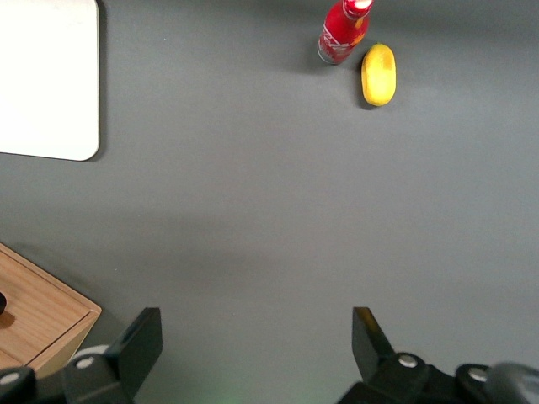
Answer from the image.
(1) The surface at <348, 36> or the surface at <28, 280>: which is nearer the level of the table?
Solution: surface at <28, 280>
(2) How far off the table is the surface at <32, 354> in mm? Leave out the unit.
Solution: 130
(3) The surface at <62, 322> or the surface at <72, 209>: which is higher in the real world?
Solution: surface at <62, 322>
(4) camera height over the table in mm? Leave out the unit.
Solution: 535
